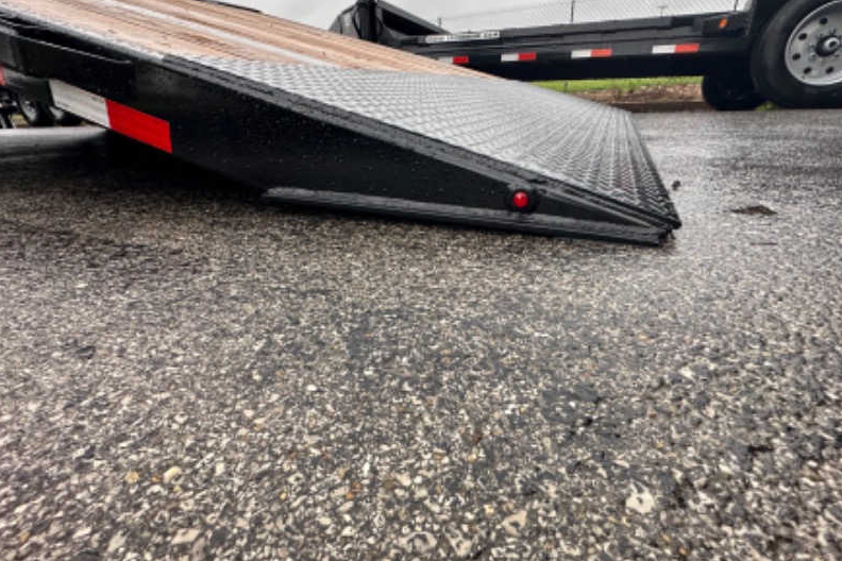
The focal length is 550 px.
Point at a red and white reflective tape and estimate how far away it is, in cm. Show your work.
Position in the image: (113, 115)
Edges: (51, 89), (171, 140)
Apparent size = √((171 − 51)² + (140 − 89)²) = 130 px
Actual size ≈ 19.9 cm
Depth = focal length × actual size / apparent size = 550 × 19.9 / 130 = 84.2 cm
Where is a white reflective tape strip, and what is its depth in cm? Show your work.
Position in the image: (80, 103)
Edges: (50, 83), (111, 122)
Apparent size = √((111 − 50)² + (122 − 83)²) = 72 px
Actual size ≈ 11.1 cm
Depth = focal length × actual size / apparent size = 550 × 11.1 / 72 = 84.8 cm
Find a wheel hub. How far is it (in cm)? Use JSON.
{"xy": [837, 41], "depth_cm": 211.8}
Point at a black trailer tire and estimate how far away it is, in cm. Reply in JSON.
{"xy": [836, 41], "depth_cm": 211.8}
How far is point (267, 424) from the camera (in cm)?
52.4
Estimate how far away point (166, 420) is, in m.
0.527
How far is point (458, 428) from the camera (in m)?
0.522
